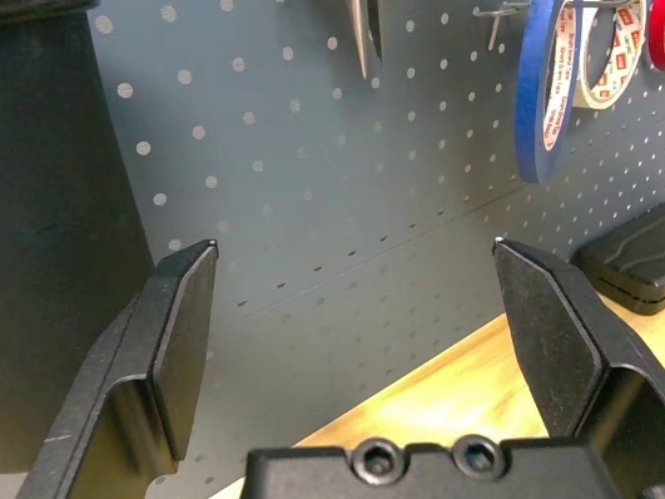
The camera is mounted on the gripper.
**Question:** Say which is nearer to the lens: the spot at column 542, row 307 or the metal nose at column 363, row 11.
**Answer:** The spot at column 542, row 307.

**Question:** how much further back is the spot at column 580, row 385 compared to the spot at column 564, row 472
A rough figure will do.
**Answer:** 26 millimetres.

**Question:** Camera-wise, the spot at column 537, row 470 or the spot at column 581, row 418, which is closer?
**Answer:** The spot at column 537, row 470.

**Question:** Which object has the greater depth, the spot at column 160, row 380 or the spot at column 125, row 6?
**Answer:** The spot at column 125, row 6.

